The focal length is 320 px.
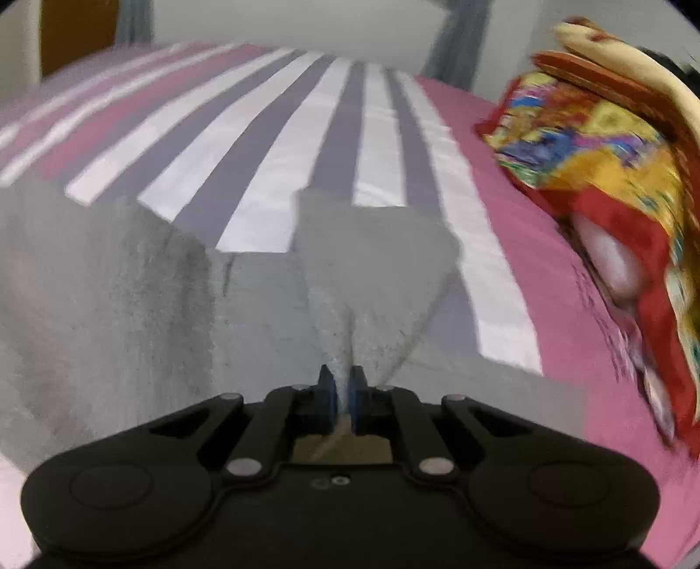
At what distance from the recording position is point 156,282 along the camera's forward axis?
178mm

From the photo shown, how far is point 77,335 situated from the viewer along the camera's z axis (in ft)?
0.484

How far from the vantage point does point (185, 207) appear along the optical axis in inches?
9.22

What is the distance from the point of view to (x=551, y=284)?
0.982 feet

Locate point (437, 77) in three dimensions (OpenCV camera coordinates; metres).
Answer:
(0.517, -1.194, 1.364)

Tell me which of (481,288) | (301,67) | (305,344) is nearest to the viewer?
(305,344)

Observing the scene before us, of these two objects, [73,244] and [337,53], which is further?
[337,53]

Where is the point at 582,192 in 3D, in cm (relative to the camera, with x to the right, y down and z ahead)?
(33.0, -14.9, 32.9)

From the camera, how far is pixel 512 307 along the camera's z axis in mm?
255

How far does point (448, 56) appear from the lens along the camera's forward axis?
125.5cm

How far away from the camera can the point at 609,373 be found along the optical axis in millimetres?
242

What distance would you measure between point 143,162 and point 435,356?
32.3cm

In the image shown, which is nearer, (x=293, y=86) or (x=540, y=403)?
(x=540, y=403)

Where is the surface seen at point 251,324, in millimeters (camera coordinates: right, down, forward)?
(-53, 14, 185)

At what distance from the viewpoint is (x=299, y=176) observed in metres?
0.296

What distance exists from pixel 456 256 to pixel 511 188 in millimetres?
260

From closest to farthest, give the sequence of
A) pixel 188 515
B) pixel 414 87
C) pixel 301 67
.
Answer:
pixel 188 515
pixel 301 67
pixel 414 87

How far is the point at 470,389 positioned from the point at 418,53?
6.022 feet

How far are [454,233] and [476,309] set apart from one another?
0.093 metres

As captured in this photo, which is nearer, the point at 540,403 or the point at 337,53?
the point at 540,403

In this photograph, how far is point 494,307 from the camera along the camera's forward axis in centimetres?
24.8

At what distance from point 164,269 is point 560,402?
304mm

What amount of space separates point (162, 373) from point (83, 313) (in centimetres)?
7.4
